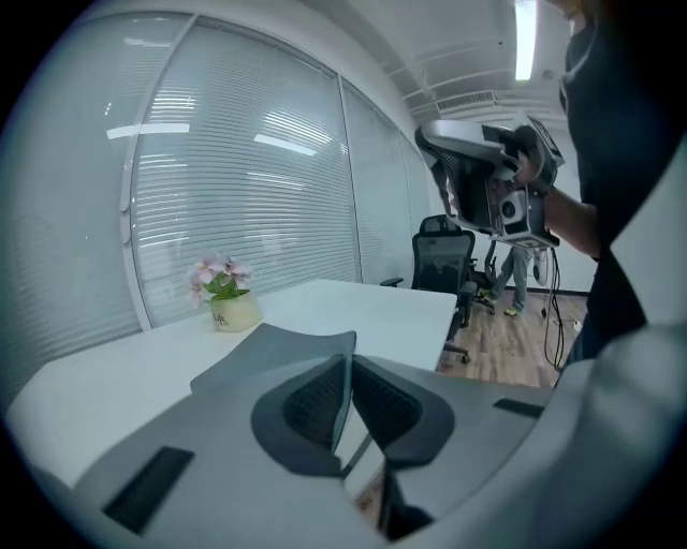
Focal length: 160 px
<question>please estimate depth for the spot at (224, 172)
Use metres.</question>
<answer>around 0.45 m</answer>
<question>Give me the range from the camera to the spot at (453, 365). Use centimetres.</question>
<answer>around 99 cm</answer>
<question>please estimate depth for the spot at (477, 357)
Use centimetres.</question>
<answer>around 100 cm</answer>
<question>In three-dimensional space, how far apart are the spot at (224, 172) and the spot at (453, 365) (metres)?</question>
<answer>around 1.73 m</answer>
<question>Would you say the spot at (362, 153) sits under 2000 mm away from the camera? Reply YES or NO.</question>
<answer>YES</answer>
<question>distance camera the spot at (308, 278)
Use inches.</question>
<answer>around 30 in</answer>
